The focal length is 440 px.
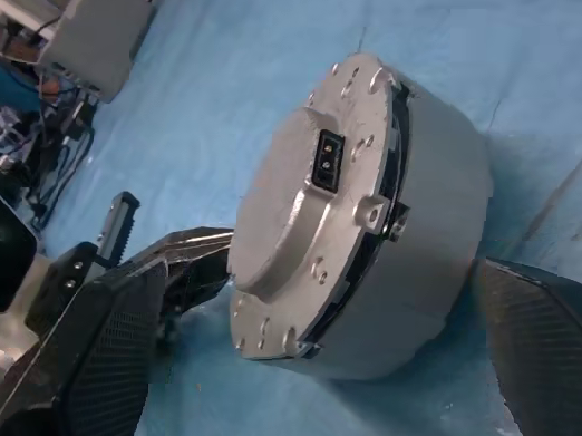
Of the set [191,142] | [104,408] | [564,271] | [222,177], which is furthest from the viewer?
[191,142]

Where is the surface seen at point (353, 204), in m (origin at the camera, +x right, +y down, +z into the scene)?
(0.014, -0.003, 0.100)

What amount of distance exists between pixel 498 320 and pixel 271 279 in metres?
0.053

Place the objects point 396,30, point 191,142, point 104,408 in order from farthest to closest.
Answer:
point 191,142
point 396,30
point 104,408

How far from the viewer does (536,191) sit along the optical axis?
0.134 metres

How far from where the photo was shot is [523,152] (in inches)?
5.60

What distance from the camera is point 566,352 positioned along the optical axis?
0.234 feet

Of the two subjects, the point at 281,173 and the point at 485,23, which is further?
the point at 485,23

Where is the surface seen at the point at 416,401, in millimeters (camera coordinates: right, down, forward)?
(37, 55, 132)

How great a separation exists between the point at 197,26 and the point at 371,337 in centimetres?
48.6

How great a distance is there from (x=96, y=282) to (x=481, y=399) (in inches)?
4.03

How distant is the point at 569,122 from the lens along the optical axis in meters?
0.136

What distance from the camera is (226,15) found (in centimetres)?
43.9

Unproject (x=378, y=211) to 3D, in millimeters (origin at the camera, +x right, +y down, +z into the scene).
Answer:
(19, -1, 96)

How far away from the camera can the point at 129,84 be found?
2.120ft

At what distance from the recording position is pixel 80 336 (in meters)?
0.065

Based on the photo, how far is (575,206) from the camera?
124mm

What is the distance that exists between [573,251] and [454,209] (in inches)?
1.63

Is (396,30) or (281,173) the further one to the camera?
(396,30)

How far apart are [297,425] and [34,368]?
121mm

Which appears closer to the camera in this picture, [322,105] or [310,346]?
[310,346]

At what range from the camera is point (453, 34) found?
0.192 metres

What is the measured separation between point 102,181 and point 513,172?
0.491 m
